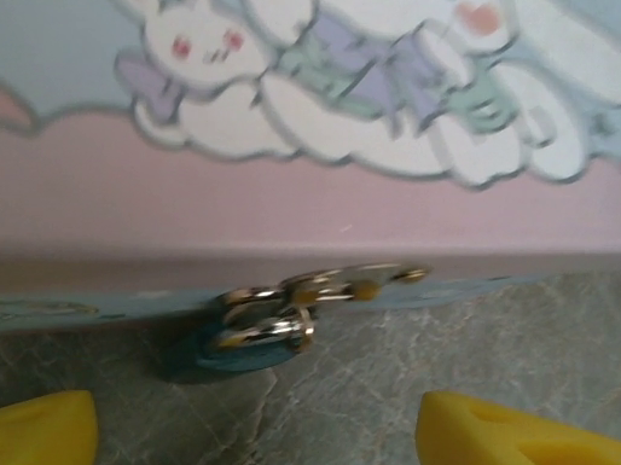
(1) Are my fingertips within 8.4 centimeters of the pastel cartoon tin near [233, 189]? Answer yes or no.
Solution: Yes.
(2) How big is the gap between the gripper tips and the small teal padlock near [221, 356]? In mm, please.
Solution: Roughly 15 millimeters.
